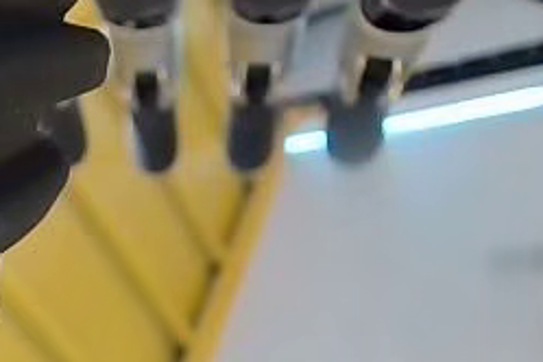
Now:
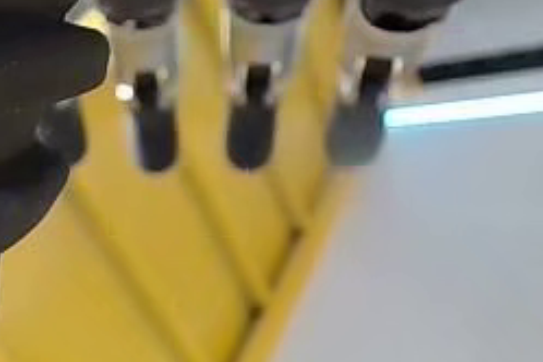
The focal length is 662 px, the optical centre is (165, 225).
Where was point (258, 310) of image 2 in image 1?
[182, 351]
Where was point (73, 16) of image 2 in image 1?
on the gripper
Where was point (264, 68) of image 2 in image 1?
on the gripper
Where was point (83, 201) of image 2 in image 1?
out of view
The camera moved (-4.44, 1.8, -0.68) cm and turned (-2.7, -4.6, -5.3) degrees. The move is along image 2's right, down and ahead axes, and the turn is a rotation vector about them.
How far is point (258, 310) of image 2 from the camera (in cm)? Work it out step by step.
In image 1: (182, 351)
Lens distortion: small
With the camera's turn undone = (182, 351) rotated by (2.7, 4.6, 5.3) degrees = (225, 323)
Disparity in x = 225 - 258 = -33 px
Pixels from centre = 225 - 165 = 60 px
Depth = (focal length * move right - pixels from centre * move ahead) / disparity = (662 * (-4.44) - 60 * (-0.68)) / (-33) = (-2939.28 - (-40.8)) / (-33) = -2898.48 / (-33) = 87.8 cm
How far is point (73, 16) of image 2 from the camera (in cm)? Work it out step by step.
In image 1: it moves with the camera, so can't triangulate
Depth by eye ~ 11.2 cm
